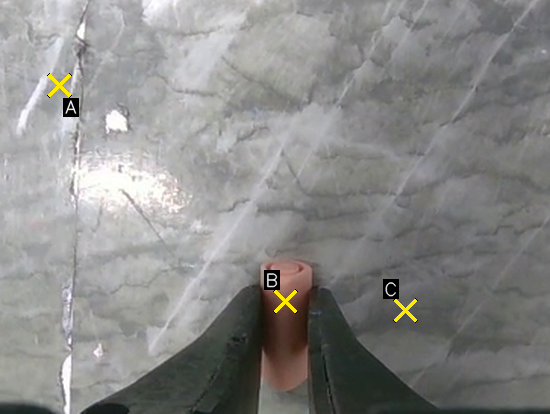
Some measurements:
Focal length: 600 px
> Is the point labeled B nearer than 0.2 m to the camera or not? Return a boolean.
true
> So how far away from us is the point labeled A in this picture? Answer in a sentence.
The depth is 0.138 m.
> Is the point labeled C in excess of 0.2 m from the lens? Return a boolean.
false
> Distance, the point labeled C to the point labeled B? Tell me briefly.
Approximately 0.033 m.
